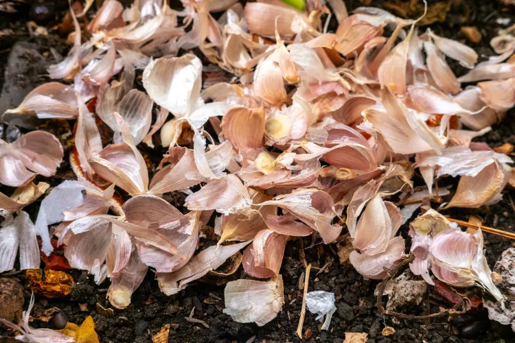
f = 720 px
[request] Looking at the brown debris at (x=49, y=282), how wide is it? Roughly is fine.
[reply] 1 centimeter
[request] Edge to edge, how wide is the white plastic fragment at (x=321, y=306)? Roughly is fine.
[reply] 1 centimeter
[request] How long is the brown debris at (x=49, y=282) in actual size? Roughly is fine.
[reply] 2 centimeters
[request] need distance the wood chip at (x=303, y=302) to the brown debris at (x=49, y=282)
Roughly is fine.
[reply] 10 centimeters
